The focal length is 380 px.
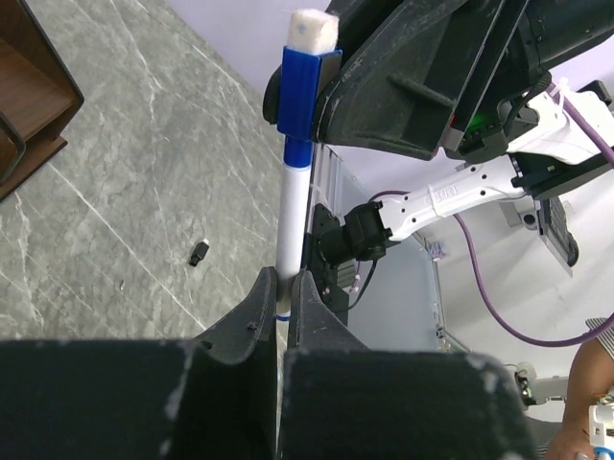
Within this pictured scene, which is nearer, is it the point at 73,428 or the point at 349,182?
the point at 73,428

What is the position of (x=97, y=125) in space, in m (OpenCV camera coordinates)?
(-0.244, -0.126, 0.436)

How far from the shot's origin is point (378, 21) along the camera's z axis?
0.129 metres

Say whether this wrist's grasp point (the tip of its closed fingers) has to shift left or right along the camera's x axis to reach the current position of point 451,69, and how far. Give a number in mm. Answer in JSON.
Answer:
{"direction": "right", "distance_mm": 63}

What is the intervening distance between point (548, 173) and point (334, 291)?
36.6 cm

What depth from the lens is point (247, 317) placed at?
3.66 inches

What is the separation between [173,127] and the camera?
52.7 cm

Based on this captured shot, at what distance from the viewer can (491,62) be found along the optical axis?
6.07 inches

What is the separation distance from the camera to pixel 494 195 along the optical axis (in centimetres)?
49.7

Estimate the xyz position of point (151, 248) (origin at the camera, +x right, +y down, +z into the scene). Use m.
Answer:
(-0.178, 0.019, 0.431)

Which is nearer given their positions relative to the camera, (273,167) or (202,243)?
(202,243)

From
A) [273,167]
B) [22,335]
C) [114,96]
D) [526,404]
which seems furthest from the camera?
[526,404]

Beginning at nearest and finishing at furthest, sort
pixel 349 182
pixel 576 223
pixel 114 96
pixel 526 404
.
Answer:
pixel 114 96, pixel 349 182, pixel 526 404, pixel 576 223

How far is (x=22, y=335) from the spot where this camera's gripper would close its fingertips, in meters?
0.290

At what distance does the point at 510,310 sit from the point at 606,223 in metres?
0.542

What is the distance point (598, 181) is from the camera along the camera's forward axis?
1.000 meters

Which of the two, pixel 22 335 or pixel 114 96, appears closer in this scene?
pixel 22 335

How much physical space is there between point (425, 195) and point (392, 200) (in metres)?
0.050

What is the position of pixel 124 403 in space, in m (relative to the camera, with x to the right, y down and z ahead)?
(-0.015, 0.014, 0.031)

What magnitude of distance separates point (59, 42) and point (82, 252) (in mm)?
261

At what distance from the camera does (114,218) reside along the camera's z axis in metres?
0.411

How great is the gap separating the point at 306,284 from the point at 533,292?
158.6 cm

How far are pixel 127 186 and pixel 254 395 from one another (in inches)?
17.18

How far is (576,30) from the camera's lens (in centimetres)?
20.6

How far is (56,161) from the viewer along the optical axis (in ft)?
1.261

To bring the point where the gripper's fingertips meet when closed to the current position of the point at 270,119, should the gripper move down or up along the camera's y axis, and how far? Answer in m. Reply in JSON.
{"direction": "up", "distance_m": 0.050}

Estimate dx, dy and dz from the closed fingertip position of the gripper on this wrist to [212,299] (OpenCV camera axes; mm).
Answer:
(-111, 67, 323)
